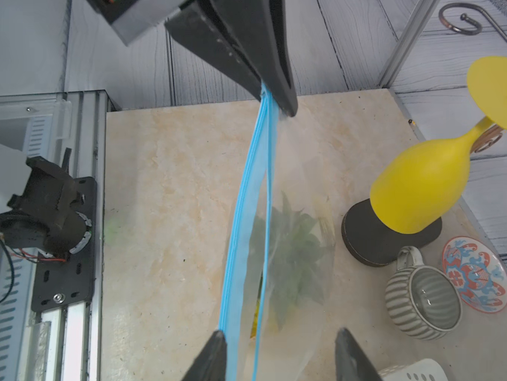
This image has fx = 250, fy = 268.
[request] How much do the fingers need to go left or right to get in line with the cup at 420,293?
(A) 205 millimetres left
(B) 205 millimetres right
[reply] B
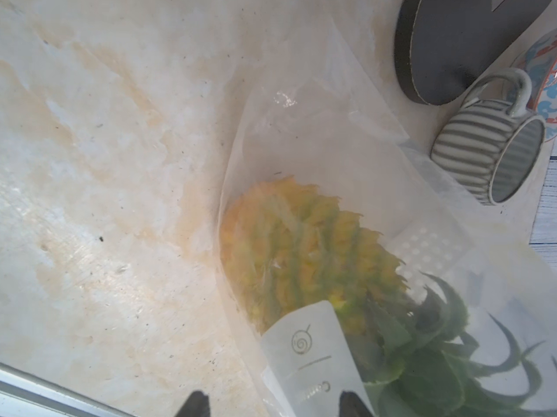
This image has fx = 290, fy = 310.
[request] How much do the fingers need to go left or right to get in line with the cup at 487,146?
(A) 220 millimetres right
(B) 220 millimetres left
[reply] A
